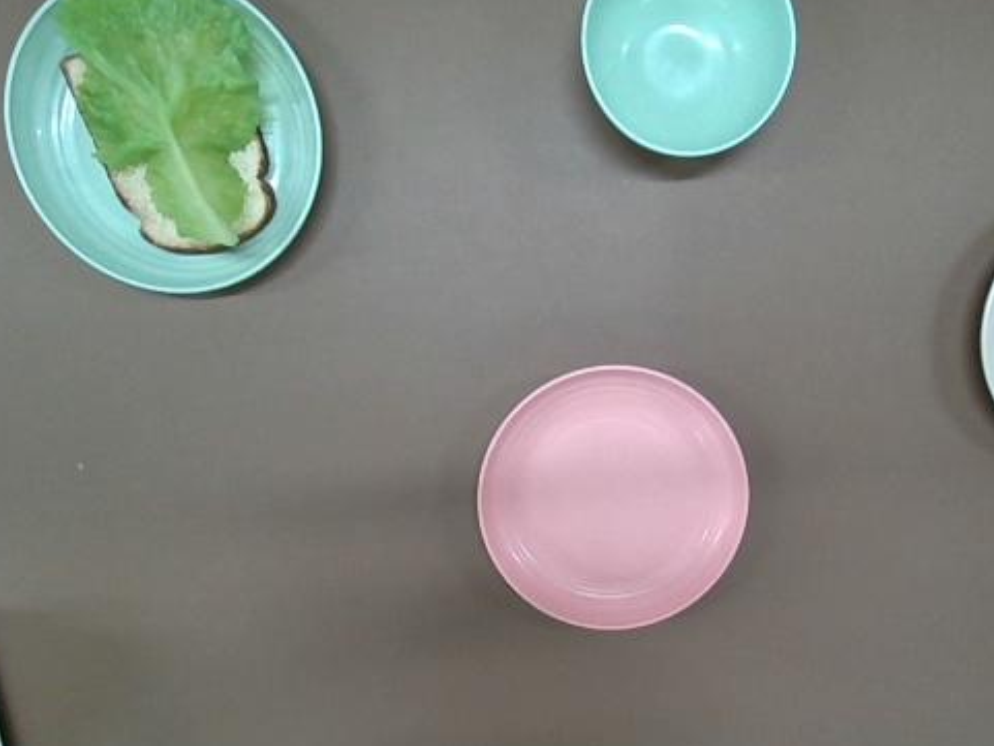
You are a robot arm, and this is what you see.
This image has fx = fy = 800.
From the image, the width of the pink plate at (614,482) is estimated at 7.7 inches.
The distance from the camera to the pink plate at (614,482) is 23.7 inches.
